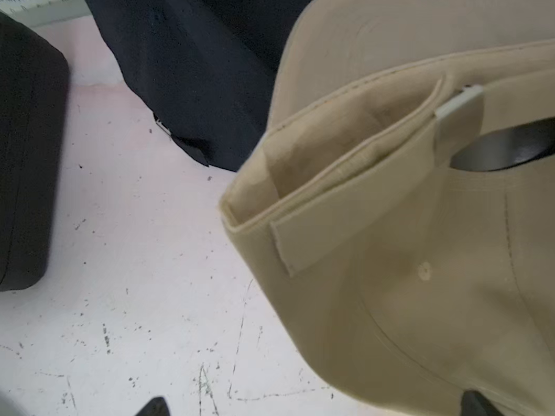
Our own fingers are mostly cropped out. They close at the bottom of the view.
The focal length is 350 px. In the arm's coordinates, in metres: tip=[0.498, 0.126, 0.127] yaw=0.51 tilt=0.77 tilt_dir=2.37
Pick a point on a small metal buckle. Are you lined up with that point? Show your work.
Small metal buckle: at (457, 104)
Going straight down, the gripper lands at: (333, 394)
Offset right in the picture ≈ 0.045 m
Offset up in the picture ≈ 0.085 m
Picture right, in the arm's axes = (cos(yaw), sin(yaw)) = (cos(0.51), sin(0.51)) = (0.873, 0.488)
Picture up, in the arm's axes = (-sin(yaw), cos(yaw)) = (-0.488, 0.873)
Move = offset right × picture right + offset up × picture up = 0.045 × (0.873, 0.488) + 0.085 × (-0.488, 0.873) = (-0.002, 0.096) m
Target = tip + move = (0.498, 0.126) + (-0.002, 0.096) = (0.496, 0.222) m
Distance to move = √((-0.002)² + 0.096²) = 0.096 m
Lined up (within 0.02 m)? 0.096 ≥ 0.02, so no
